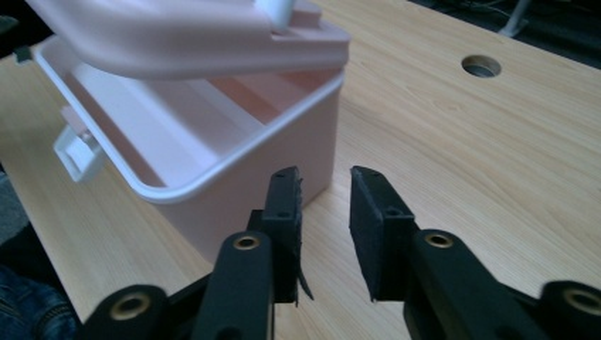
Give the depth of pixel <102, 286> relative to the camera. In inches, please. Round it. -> 10 in
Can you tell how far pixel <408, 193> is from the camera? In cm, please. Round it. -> 30 cm
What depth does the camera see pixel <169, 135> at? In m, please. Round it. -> 0.22 m
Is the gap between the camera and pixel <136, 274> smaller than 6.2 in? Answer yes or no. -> no
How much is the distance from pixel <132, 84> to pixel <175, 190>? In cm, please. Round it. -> 15 cm
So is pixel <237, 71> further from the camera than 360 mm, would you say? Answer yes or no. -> no
